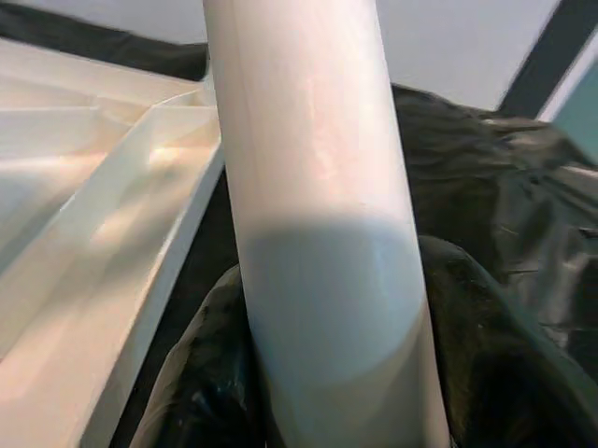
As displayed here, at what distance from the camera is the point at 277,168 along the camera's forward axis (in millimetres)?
64

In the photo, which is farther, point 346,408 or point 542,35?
point 542,35

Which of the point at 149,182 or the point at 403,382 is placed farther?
the point at 149,182

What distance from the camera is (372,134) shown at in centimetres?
6.7

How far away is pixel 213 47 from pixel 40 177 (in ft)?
0.646

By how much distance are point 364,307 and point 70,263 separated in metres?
0.162

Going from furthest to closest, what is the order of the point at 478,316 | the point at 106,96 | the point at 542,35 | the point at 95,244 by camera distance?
the point at 542,35, the point at 106,96, the point at 95,244, the point at 478,316

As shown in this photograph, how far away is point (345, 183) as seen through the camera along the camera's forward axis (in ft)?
0.208

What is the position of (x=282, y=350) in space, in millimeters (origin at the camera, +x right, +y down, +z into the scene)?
(-3, 22, 64)

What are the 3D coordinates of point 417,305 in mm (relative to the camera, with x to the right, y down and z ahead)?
(21, 15, 66)

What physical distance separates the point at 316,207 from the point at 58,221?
169 millimetres

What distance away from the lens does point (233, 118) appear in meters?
0.068

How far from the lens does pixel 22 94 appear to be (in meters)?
0.265

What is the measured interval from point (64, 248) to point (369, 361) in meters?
0.170

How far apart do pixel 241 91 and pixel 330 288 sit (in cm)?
3.8

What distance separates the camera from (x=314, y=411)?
62mm

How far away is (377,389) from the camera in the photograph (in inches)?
2.41

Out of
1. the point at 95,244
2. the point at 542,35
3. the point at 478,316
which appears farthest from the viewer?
the point at 542,35

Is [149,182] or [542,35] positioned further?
[542,35]

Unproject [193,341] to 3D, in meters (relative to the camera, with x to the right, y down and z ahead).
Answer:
(-0.017, 0.020, 0.062)

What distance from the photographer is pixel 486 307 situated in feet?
0.195

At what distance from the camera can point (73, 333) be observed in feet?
0.481
